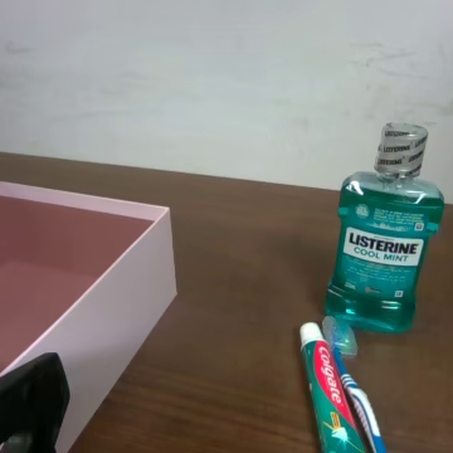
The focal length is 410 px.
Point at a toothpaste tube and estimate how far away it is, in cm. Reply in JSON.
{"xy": [331, 398], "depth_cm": 27.2}
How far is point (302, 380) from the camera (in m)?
0.310
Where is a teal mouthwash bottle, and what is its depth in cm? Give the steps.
Pixel: (393, 203)
Opposite edges: (339, 215), (431, 236)
Size in the image = √((431 − 339)² + (236 − 215)²) = 94 px
True size ≈ 7.1 cm
Depth = focal length × true size ÷ size in the image = 410 × 7.1 ÷ 94 = 31.0 cm
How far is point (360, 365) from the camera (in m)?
0.324
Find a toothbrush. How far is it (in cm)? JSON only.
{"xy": [356, 394], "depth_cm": 28.0}
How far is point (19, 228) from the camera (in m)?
0.397
